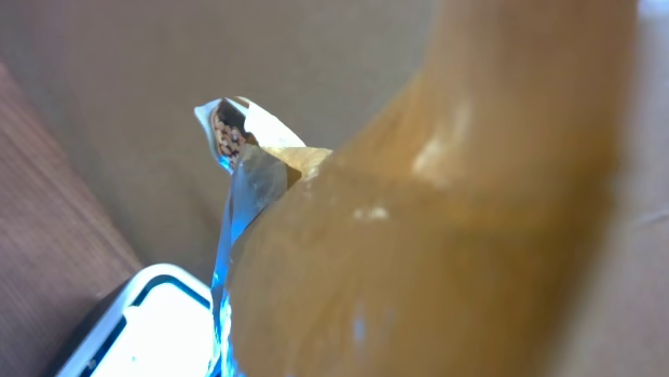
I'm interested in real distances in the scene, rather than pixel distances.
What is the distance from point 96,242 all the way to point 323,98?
9.14 inches

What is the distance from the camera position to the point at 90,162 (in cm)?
33.7

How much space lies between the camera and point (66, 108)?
334 mm

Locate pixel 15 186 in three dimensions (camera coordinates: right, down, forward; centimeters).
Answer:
(-25.2, -0.2, 27.4)

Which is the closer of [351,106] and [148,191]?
[351,106]

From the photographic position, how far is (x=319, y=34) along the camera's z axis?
0.26 meters

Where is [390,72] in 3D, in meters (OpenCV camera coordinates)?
(0.040, -0.084, 0.254)

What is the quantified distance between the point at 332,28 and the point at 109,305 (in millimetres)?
237

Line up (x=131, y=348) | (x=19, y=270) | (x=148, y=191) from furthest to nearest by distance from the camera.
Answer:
(x=148, y=191) → (x=19, y=270) → (x=131, y=348)

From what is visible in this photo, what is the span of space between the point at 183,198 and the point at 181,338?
0.435ft

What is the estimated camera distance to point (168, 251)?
33.1cm

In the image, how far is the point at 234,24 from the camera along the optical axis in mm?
278

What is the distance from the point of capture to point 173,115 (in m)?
0.31

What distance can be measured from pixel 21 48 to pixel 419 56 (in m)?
0.37

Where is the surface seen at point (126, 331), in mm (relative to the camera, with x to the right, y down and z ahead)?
(-122, 84, 205)

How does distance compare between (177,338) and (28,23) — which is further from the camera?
(28,23)

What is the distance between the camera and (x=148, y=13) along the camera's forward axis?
29.5cm

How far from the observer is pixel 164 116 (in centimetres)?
30.8

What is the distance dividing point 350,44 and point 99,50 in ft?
0.76

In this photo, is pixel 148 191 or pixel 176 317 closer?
pixel 176 317

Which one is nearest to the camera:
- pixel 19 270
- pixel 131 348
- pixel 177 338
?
pixel 131 348

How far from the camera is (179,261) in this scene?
331 millimetres
